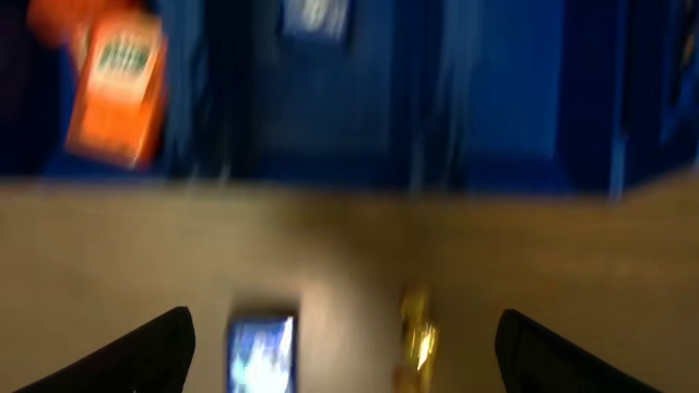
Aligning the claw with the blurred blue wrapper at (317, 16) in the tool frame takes 2.0 centimeters to the left and 7.0 centimeters up.
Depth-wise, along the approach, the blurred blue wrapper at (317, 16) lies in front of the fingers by 14.8 centimeters.
